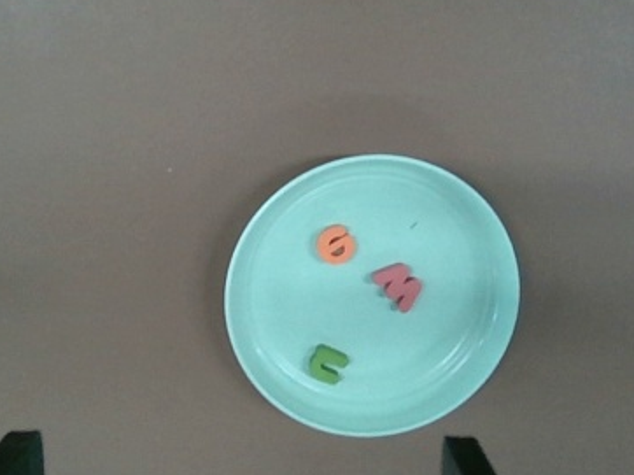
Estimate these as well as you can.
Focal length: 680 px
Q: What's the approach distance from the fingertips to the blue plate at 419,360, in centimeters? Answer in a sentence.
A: The fingertips would draw even with the blue plate at 419,360 after a forward move of 31.3cm.
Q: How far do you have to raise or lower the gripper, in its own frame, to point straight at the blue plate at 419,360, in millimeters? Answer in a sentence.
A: The up/down offset of the blue plate at 419,360 from the tool axis, in the end effector's frame, is 89mm down.
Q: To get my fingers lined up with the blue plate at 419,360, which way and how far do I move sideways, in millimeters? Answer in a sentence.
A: The side-to-side move that centers the gripper on the blue plate at 419,360 is 104mm right.
